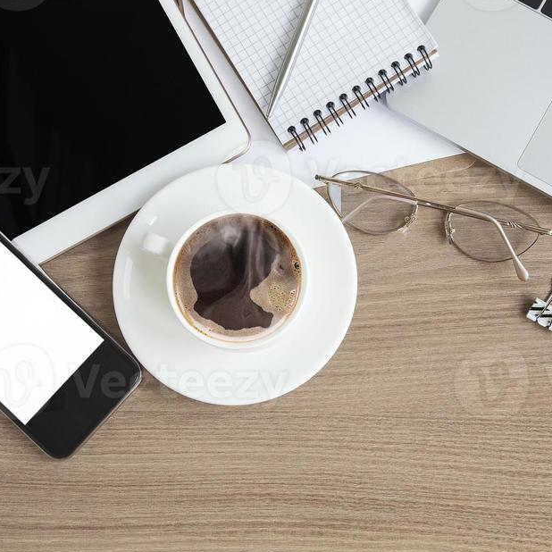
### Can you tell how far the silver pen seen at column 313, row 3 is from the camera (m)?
approximately 0.668 metres

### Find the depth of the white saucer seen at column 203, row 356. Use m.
approximately 0.654 metres

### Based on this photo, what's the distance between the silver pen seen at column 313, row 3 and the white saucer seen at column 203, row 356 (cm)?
approximately 20.6 centimetres

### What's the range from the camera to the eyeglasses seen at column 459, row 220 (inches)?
approximately 26.8 inches

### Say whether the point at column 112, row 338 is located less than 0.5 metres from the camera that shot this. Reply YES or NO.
NO

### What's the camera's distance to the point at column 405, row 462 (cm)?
approximately 67.0 centimetres

